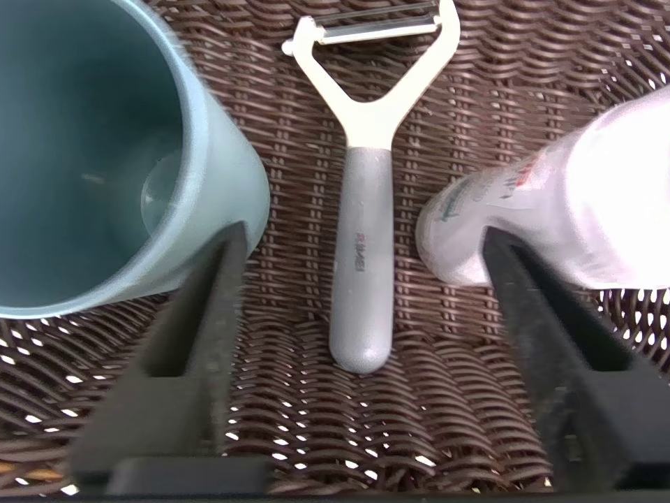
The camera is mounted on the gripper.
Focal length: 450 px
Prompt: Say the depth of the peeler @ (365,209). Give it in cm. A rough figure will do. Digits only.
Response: 18

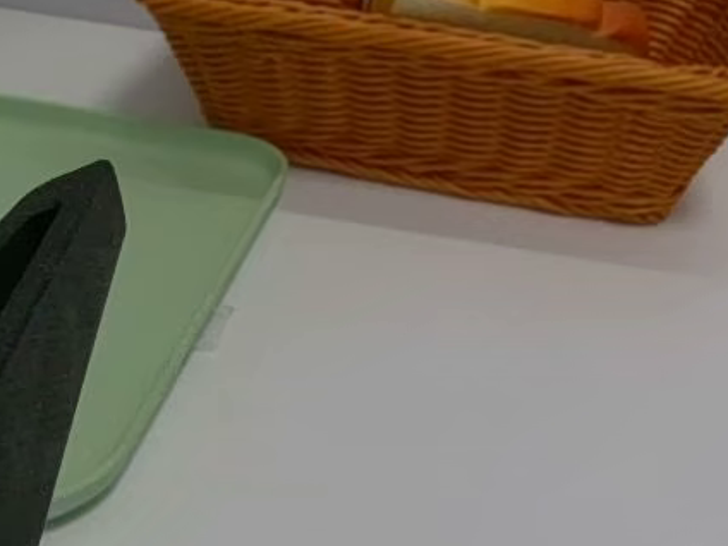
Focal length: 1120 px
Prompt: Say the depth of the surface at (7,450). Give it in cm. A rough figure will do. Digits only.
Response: 9

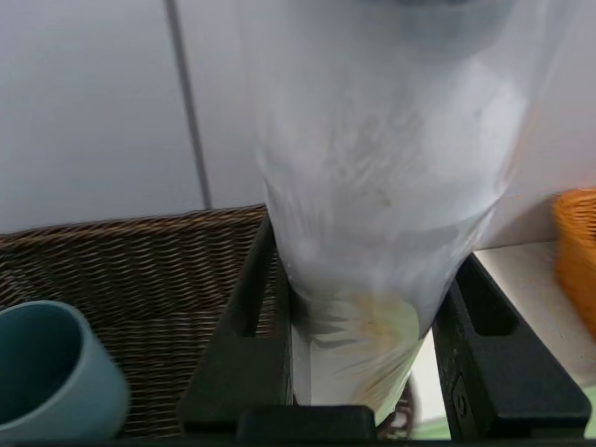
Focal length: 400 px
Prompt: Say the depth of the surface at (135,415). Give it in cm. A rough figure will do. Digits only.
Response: 32

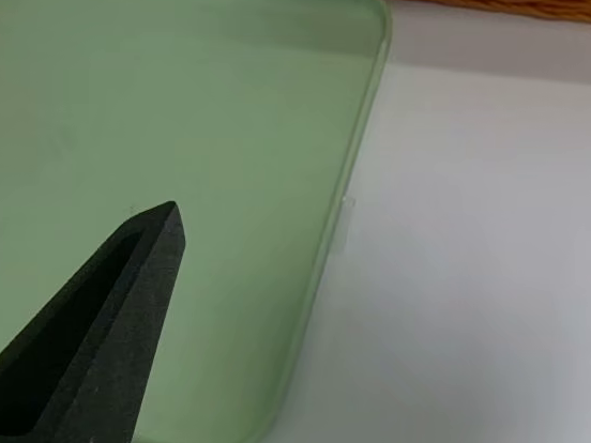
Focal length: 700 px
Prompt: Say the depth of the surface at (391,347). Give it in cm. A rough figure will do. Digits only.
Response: 30

